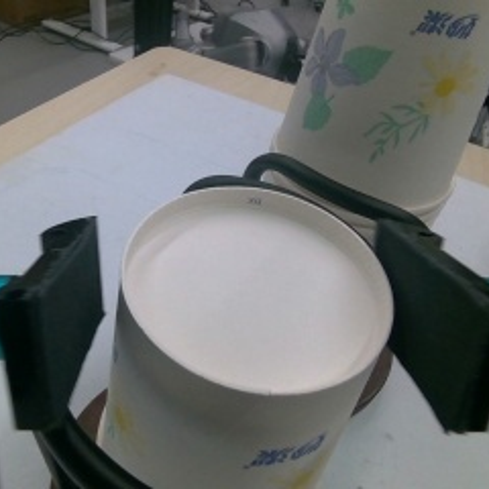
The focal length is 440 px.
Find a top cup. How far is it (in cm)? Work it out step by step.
Location: (253, 306)
Edge pixels: (117, 325), (374, 360)
Size in the image = √((374 − 117)² + (360 − 325)²) = 259 px
Actual size ≈ 4.2 cm
Depth = focal length × actual size ÷ size in the image = 440 × 4.2 ÷ 259 = 7.1 cm
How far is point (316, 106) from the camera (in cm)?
15.0
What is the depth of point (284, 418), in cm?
6.4
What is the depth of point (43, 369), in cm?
7.3
